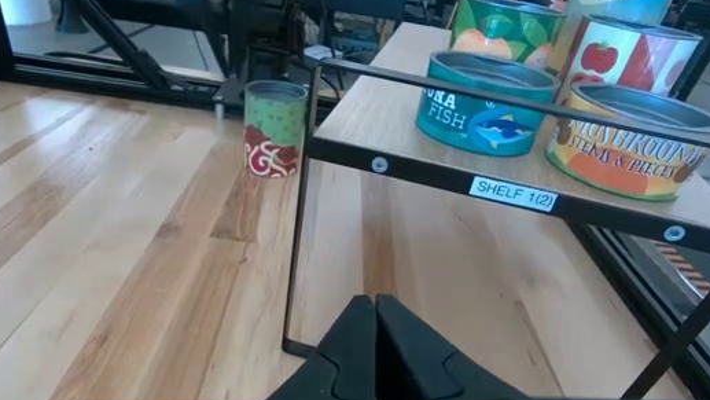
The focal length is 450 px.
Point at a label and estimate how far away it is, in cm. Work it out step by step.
Position in the image: (495, 190)
Endpoints: (471, 184), (554, 203)
Apparent size = √((554 - 471)² + (203 - 184)²) = 85 px
Actual size ≈ 3.6 cm
Distance from the camera = focal length · actual size / apparent size = 450 · 3.6 / 85 = 19.1 cm
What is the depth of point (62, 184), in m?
0.416
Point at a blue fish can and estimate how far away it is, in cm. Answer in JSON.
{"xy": [489, 128], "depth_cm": 20.8}
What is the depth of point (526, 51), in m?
0.256
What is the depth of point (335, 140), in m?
0.207
